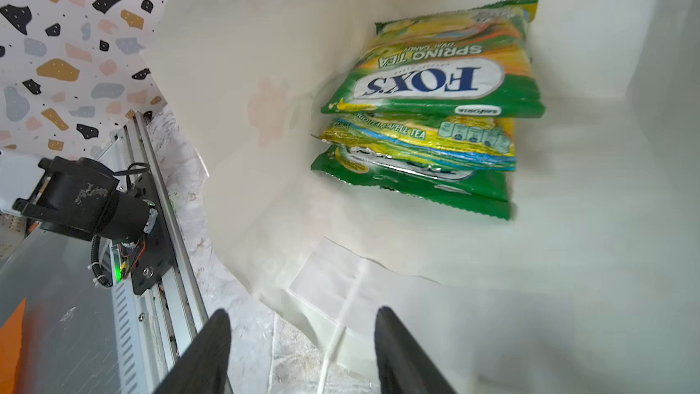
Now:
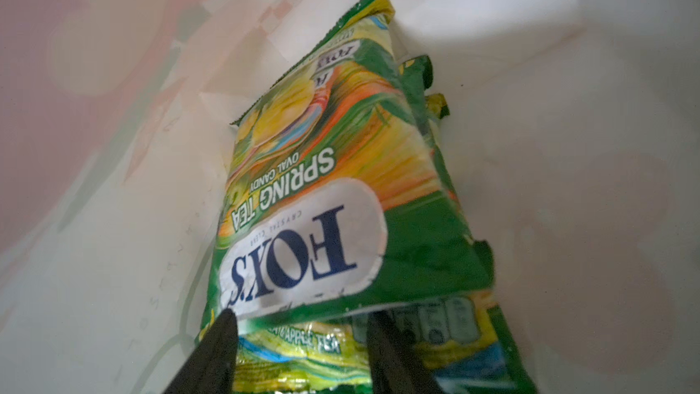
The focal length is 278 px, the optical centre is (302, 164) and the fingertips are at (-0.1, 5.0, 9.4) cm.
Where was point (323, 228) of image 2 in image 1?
[462, 73]
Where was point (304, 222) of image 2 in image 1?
[450, 68]
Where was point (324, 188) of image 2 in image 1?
[470, 58]
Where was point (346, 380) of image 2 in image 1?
[413, 155]
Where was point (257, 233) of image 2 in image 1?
[404, 68]
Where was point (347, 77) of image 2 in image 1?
[503, 23]
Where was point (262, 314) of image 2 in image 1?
[401, 98]
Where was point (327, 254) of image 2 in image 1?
[459, 83]
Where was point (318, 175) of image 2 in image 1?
[467, 53]
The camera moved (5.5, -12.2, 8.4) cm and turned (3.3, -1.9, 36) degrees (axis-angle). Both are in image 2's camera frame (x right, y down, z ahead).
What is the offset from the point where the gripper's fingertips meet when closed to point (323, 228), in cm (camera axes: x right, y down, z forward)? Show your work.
In image 1: (462, 73)
Lens distortion: small
With the camera's turn undone = (462, 73) rotated by (-3.3, 1.9, -36) degrees = (391, 10)
Parallax in y = 10 - 228 = -218 px
Pixels from centre = 10 - 164 = -154 px
Depth = (focal length * move down - pixels from centre * move ahead) / parallax = (278 * (-12.2) - (-154) * 8.4) / (-218) = (-3391.6 - (-1293.6)) / (-218) = -2098 / (-218) = 9.6 cm
Right of the camera = (x - centre x) * depth / focal length = (323 - 302) * 9.6 / 278 = 0.7 cm
Down from the camera = (y - centre y) * depth / focal length = (228 - 164) * 9.6 / 278 = 2.2 cm
From the fingertips = (right, down, depth) - fingertips = (0.7, 2.2, 9.6) - (-0.1, 5.0, 9.4) = (0.8, -2.8, 0.2) cm
Between the fingers? no
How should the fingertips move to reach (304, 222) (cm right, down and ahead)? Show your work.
In image 1: (450, 68)
Lens distortion: small
With the camera's turn undone = (450, 68) rotated by (-3.3, 1.9, -36) degrees = (378, 14)
Parallax in y = 14 - 222 = -208 px
Pixels from centre = 14 - 164 = -150 px
Depth = (focal length * move down - pixels from centre * move ahead) / parallax = (278 * (-12.2) - (-150) * 8.4) / (-208) = (-3391.6 - (-1260)) / (-208) = -2131.6 / (-208) = 10.2 cm
Right of the camera = (x - centre x) * depth / focal length = (304 - 302) * 10.2 / 278 = 0.1 cm
Down from the camera = (y - centre y) * depth / focal length = (222 - 164) * 10.2 / 278 = 2.1 cm
From the fingertips = (right, down, depth) - fingertips = (0.1, 2.1, 10.2) - (-0.1, 5.0, 9.4) = (0.2, -2.9, 0.8) cm
Between the fingers? no
